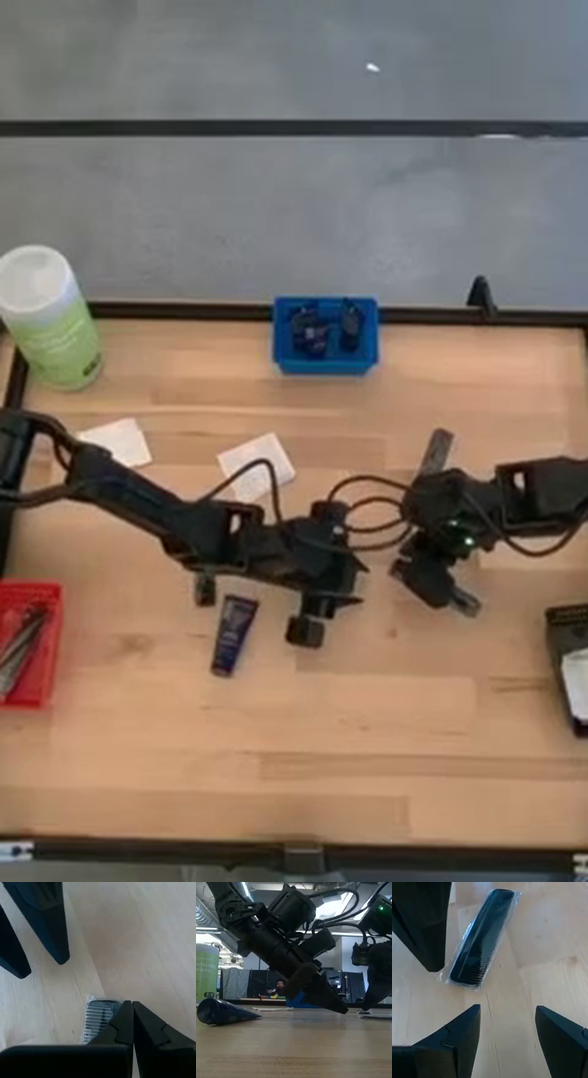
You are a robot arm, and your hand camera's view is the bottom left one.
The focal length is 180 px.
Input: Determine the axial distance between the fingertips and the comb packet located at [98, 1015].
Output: 0.015 m
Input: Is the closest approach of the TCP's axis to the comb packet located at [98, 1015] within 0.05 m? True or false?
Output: True
